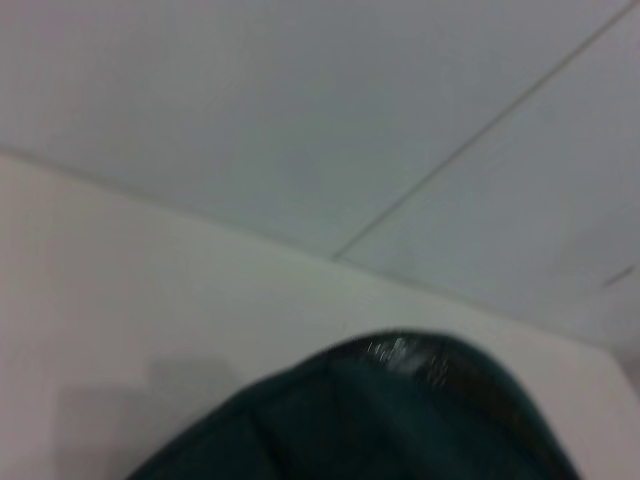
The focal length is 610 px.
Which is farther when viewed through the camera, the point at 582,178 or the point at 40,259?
the point at 582,178

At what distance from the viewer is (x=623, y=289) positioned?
790 millimetres

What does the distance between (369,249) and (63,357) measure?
334 mm

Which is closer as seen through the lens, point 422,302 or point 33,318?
point 33,318

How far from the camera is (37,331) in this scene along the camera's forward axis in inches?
13.75

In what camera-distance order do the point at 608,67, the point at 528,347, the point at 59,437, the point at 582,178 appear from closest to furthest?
the point at 59,437 → the point at 608,67 → the point at 582,178 → the point at 528,347

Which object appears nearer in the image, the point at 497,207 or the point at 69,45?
the point at 69,45

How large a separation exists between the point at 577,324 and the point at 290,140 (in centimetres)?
58.5

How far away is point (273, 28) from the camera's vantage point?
1.265 ft

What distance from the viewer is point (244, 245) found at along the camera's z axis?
0.526 meters

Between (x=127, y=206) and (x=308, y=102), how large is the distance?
0.156 m

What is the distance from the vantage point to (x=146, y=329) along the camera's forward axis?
40.2 cm

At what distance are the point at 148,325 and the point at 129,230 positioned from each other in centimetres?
7.9

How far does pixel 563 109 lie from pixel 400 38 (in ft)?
0.553

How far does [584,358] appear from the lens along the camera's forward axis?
90.9 cm

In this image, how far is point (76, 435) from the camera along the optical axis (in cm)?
32.9

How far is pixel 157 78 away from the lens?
0.398 meters

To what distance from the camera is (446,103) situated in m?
0.467

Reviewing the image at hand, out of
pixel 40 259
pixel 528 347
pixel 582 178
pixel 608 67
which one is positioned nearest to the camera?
pixel 40 259

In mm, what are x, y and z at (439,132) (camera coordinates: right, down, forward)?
(102, -89, 492)

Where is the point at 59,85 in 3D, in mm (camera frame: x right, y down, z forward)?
(-160, -99, 388)

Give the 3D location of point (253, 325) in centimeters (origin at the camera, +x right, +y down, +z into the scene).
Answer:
(-4.7, 6.5, 47.3)

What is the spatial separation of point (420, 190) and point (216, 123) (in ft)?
0.667
